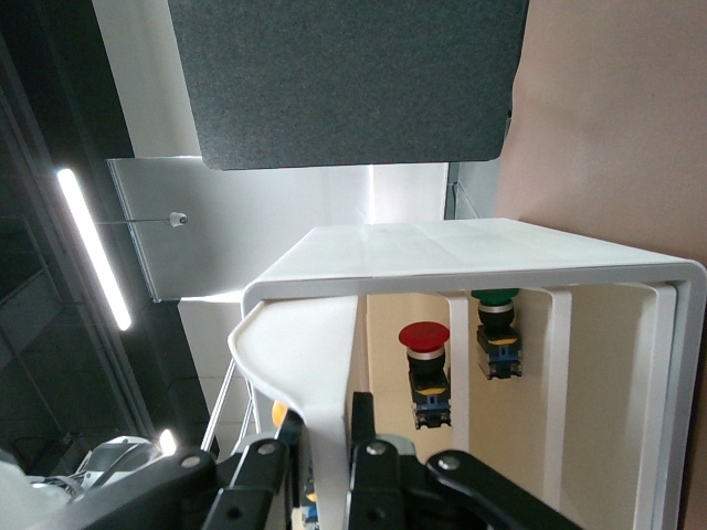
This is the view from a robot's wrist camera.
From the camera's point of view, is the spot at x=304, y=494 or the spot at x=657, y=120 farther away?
spot at x=657, y=120
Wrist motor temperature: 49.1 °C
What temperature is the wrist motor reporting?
The wrist motor is reporting 49.1 °C.
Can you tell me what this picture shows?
A robot's black gripper is near a white divided bin holding push-button switches, with a lit tube light and a dark grey panel in the background.
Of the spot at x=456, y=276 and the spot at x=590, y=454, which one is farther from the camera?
spot at x=590, y=454
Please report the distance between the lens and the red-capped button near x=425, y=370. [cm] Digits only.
31.9
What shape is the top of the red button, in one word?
Round
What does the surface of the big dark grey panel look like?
It has a speckled, felt-like texture.
